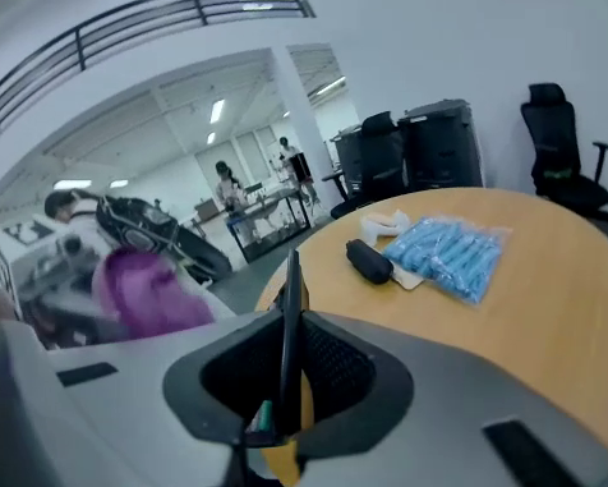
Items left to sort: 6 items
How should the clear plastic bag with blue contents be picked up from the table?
Gently, gripping the plastic firmly
Can you tell how far the point at 381,122 is from the camera?
1.35 meters
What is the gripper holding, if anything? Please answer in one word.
Nothing
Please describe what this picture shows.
The picture shows a gripper beside a round wooden table holding a clear bag of blue items and a small black object, with black office chairs and several people in a bright workspace behind.
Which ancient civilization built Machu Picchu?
The Inca civilization
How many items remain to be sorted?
6 items
